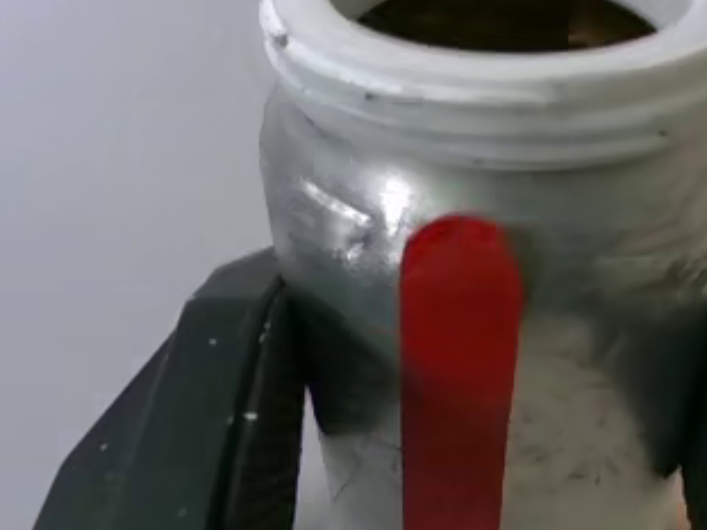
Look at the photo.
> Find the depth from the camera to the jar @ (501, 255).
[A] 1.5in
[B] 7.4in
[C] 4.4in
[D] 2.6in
[D] 2.6in
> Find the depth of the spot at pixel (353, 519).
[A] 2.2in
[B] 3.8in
[B] 3.8in
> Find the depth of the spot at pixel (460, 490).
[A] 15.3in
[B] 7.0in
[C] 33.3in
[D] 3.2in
[D] 3.2in
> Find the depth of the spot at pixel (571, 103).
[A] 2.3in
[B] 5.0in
[A] 2.3in
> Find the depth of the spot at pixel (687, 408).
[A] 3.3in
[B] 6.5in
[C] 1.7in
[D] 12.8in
[A] 3.3in
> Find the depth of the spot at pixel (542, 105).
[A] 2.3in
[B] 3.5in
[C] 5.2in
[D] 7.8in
[A] 2.3in
